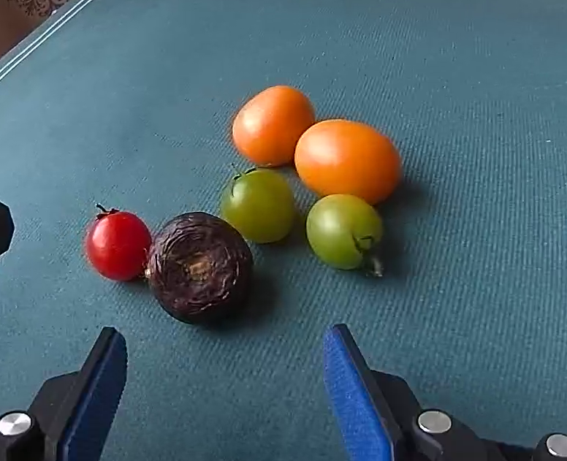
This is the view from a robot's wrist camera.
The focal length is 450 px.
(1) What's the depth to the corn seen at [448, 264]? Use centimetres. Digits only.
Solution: Corn not found.
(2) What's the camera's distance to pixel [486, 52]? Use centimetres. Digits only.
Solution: 26.2
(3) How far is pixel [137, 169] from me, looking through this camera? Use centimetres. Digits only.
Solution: 23.4
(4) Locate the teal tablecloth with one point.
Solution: [484, 396]
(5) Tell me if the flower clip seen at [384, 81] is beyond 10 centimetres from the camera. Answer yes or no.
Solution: No flower clip in view.
